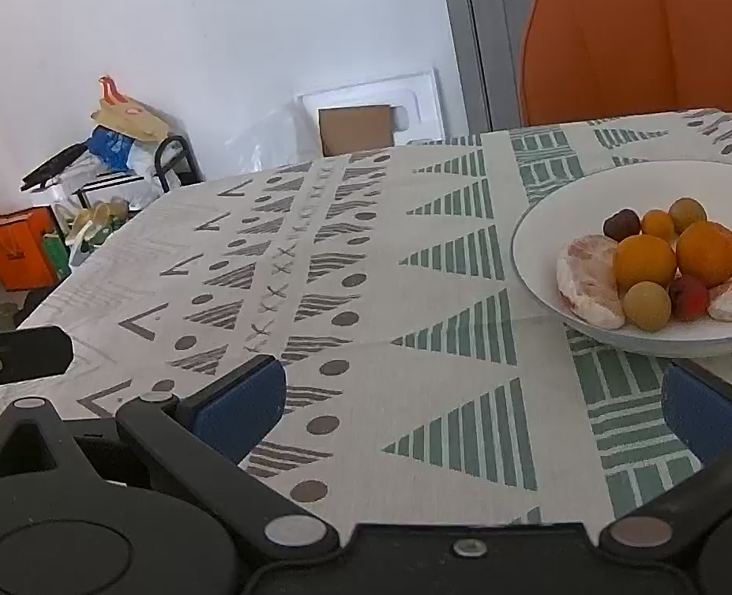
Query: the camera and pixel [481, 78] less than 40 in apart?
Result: No
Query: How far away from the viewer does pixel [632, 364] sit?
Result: It's roughly 29.1 cm from the lens.
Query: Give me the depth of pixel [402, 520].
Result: It's roughly 25.7 cm from the lens.
